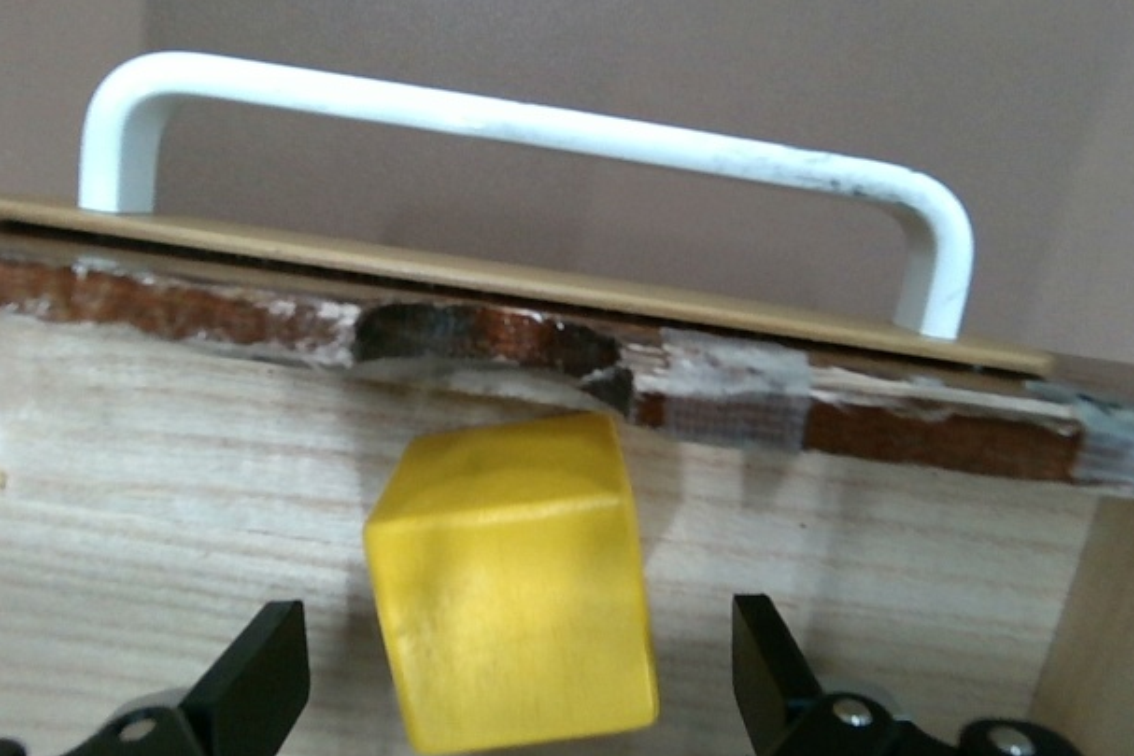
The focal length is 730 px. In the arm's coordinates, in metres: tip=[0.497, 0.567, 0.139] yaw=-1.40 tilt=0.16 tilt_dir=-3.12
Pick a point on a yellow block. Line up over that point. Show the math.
Yellow block: at (512, 579)
Going straight down, the gripper lands at: (521, 609)
Offset right in the picture ≈ 0.001 m
Offset up in the picture ≈ 0.028 m
Picture right, in the arm's axes = (cos(yaw), sin(yaw)) = (cos(-1.40), sin(-1.40)) = (0.170, -0.985)
Picture up, in the arm's axes = (-sin(yaw), cos(yaw)) = (0.985, 0.170)
Move = offset right * picture right + offset up * picture up = 0.001 * (0.170, -0.985) + 0.028 * (0.985, 0.170) = (0.028, 0.004) m
Goal = tip + move = (0.497, 0.567) + (0.028, 0.004) = (0.525, 0.571) m
Distance to move = sqrt(0.028^2 + 0.004^2) = 0.028 m
Lined up to begin with (within 0.02 m)? 0.028 >= 0.02, so no
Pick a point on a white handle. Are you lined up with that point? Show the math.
White handle: at (509, 131)
Going straight down, the gripper lands at: (521, 609)
Offset right in the picture ≈ 0.001 m
Offset up in the picture ≈ 0.104 m
Picture right, in the arm's axes = (cos(yaw), sin(yaw)) = (cos(-1.40), sin(-1.40)) = (0.170, -0.985)
Picture up, in the arm's axes = (-sin(yaw), cos(yaw)) = (0.985, 0.170)
Move = offset right * picture right + offset up * picture up = 0.001 * (0.170, -0.985) + 0.104 * (0.985, 0.170) = (0.103, 0.017) m
Goal = tip + move = (0.497, 0.567) + (0.103, 0.017) = (0.600, 0.584) m
Distance to move = sqrt(0.103^2 + 0.017^2) = 0.104 m
Lined up (within 0.02 m)? 0.104 >= 0.02, so no
